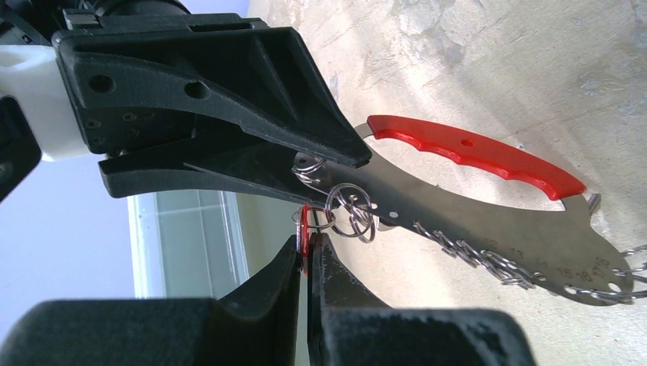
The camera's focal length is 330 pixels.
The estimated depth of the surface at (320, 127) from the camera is 0.15 meters.
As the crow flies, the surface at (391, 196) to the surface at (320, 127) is 0.05 meters.
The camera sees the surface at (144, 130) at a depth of 0.16 meters.
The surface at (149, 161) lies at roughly 0.16 meters from the camera.
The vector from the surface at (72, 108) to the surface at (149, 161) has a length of 0.04 meters.
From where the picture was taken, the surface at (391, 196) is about 0.15 meters away.
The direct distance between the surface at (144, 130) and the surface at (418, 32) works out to 0.20 meters.
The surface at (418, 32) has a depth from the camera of 0.25 meters.
